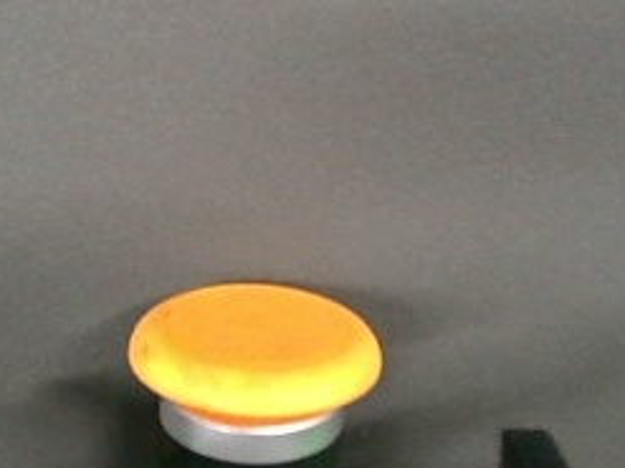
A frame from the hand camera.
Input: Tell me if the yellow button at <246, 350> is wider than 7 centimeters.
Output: no
